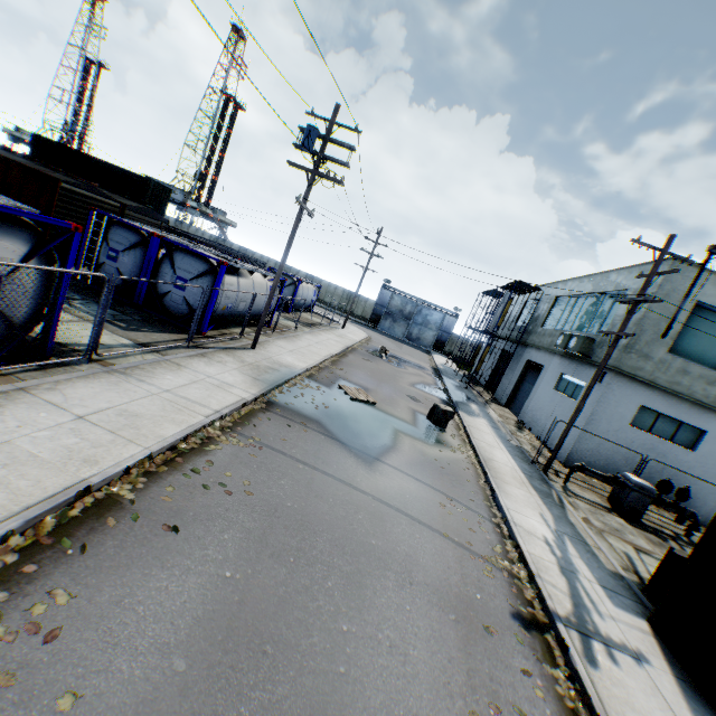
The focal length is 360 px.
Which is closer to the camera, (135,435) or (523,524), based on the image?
(135,435)

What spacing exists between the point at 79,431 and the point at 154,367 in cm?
378

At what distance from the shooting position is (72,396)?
272 inches

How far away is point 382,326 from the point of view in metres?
51.8

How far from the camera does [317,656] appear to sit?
4242 mm

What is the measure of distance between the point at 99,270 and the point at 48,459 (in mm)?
12164

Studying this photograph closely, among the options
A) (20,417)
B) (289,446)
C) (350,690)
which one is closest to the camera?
(350,690)

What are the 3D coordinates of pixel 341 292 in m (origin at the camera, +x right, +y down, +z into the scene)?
(-2.36, -9.52, 52.06)

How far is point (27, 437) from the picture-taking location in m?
5.46

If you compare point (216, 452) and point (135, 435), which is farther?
point (216, 452)

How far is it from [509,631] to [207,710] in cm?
471

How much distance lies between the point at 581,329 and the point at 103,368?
2222cm

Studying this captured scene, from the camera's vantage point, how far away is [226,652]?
12.8 feet

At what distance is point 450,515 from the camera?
8.66 meters

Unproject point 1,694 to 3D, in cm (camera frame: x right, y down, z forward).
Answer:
(-294, 277, 295)

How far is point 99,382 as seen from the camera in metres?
7.80

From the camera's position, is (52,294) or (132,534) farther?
(52,294)

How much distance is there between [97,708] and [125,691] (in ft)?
0.72

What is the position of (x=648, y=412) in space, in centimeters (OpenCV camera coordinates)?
(1290, 241, 1591)

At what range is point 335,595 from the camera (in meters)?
5.15

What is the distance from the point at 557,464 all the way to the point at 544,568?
10.4 meters

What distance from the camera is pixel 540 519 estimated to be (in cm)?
997

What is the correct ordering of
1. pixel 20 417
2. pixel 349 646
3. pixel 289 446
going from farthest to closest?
1. pixel 289 446
2. pixel 20 417
3. pixel 349 646
